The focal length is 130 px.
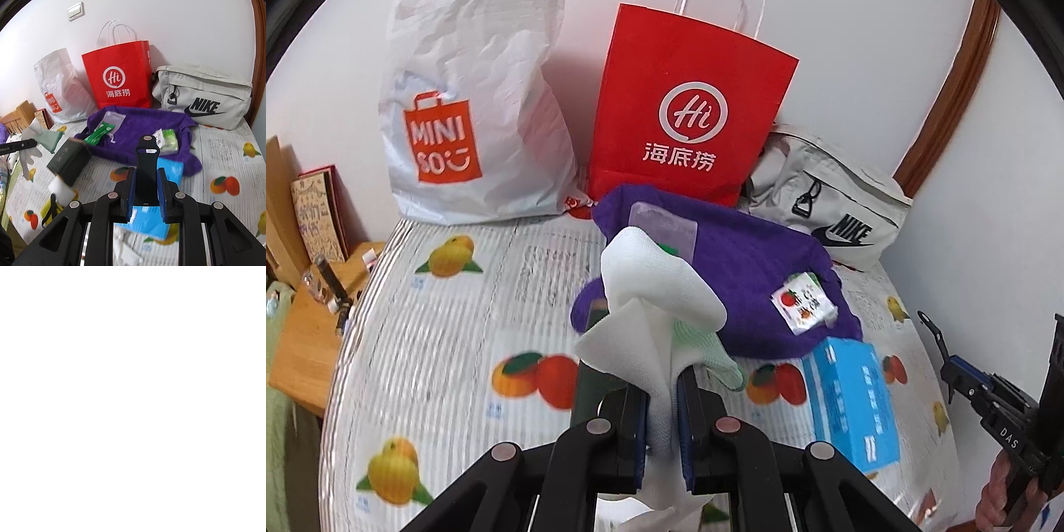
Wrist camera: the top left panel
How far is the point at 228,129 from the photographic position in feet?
1.143

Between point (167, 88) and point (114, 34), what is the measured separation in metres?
0.328

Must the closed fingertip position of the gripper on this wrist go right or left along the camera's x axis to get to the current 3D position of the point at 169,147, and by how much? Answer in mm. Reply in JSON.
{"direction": "right", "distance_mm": 75}

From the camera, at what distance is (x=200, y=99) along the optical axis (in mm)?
339

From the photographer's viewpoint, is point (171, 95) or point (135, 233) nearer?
point (135, 233)

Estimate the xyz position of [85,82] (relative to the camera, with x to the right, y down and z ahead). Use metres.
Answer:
(-0.246, -0.255, 0.575)

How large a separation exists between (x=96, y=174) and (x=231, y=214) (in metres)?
0.323

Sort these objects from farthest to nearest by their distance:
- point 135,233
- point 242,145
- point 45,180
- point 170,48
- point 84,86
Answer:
point 84,86, point 170,48, point 45,180, point 242,145, point 135,233

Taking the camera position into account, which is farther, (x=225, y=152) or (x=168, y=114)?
(x=168, y=114)

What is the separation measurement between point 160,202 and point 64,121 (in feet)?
1.883

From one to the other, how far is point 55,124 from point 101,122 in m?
0.317

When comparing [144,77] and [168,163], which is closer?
[168,163]

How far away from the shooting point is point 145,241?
0.569 ft

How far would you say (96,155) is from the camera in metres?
0.364

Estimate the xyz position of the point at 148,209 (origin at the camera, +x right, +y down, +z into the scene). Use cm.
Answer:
(2.3, 12.5, 17.7)

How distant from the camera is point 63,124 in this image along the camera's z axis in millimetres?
555

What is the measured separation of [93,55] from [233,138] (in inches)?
22.12

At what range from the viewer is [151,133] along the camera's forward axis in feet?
1.292

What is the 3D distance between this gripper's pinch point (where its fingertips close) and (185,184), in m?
0.179

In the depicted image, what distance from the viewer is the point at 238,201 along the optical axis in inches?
7.00

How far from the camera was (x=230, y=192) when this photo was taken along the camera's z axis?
0.201 meters

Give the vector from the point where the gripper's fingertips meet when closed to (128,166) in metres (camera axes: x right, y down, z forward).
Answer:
(-0.029, 0.044, 0.197)

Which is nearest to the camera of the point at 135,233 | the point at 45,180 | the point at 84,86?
the point at 135,233

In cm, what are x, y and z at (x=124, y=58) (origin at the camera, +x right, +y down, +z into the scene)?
(-3.4, -24.8, 36.8)

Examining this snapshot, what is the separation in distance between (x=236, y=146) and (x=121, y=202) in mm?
392

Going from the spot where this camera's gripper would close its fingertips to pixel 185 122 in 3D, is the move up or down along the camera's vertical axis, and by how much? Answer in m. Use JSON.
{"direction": "up", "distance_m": 0.077}

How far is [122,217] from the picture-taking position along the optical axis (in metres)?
0.064
